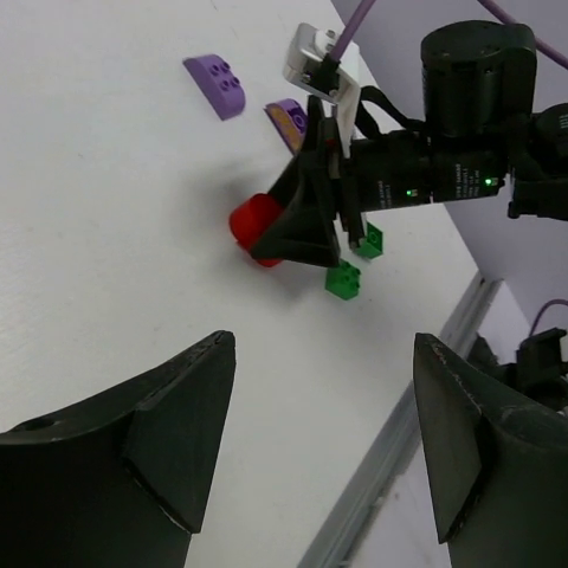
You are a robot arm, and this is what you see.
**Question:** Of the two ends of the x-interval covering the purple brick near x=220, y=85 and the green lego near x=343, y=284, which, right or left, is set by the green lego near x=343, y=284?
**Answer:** right

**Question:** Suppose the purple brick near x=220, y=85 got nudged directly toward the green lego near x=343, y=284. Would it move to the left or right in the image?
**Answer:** right

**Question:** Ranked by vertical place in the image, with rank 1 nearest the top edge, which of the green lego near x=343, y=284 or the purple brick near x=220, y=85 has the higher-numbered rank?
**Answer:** the green lego

